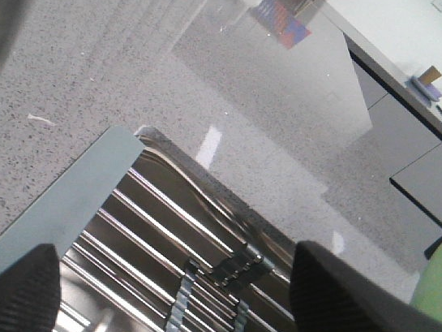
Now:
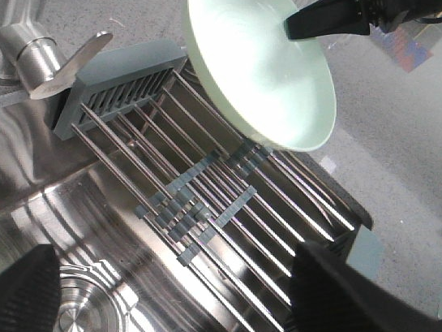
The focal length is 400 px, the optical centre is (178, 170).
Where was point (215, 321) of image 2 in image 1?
out of view
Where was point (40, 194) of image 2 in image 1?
out of view
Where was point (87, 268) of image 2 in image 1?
out of view
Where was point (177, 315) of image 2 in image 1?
out of view
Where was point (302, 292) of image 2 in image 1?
on the gripper
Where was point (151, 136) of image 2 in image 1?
[105, 263]
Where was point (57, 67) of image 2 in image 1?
out of view
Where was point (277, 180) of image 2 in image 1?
[275, 292]
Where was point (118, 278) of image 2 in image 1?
out of view
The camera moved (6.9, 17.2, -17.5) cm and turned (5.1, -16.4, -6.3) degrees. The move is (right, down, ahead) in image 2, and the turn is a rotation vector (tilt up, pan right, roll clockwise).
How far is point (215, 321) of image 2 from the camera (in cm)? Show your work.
In image 1: out of view, so can't triangulate
Depth by eye ~ 56.0 cm
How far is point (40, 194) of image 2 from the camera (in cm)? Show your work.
In image 1: out of view, so can't triangulate
Depth by eye ~ 53.9 cm
